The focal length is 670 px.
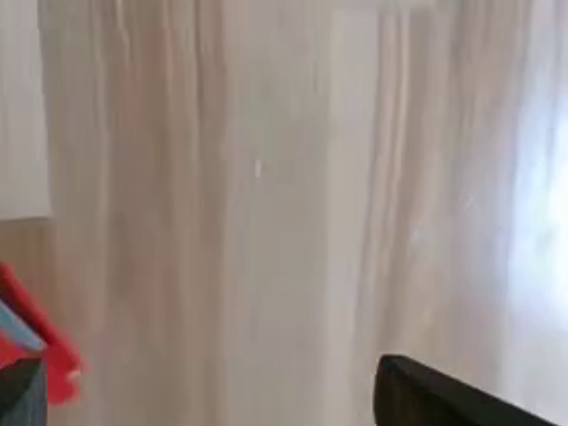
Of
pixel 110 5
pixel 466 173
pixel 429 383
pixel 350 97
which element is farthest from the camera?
pixel 466 173

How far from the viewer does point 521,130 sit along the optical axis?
25.5 centimetres

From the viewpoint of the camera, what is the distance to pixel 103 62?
7.10 inches

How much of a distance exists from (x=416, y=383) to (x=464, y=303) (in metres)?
0.164

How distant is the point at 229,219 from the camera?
0.204 m

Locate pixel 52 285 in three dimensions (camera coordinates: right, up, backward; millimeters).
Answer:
(-65, -20, -180)

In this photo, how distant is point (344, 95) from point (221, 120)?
1.67 inches

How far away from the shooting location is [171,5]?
18.8cm

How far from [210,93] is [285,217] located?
4.5cm

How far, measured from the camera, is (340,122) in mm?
219

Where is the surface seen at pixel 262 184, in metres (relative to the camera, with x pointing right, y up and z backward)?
(-0.007, 0.009, -0.208)

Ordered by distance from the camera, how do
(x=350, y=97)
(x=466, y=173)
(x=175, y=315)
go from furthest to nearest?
(x=466, y=173) → (x=350, y=97) → (x=175, y=315)

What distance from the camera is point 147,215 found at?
19.1cm

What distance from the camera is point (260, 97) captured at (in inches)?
8.05

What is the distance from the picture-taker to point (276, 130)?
0.684 feet

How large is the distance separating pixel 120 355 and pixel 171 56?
3.46 inches

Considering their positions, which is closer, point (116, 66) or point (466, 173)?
point (116, 66)

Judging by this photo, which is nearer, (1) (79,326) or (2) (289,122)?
(1) (79,326)

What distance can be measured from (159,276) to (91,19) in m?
0.075

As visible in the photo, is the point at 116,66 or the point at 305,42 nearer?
the point at 116,66

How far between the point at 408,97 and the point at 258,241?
0.069 m

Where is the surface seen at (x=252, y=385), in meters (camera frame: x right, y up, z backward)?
(-0.011, -0.056, -0.215)

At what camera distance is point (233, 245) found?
0.676 ft
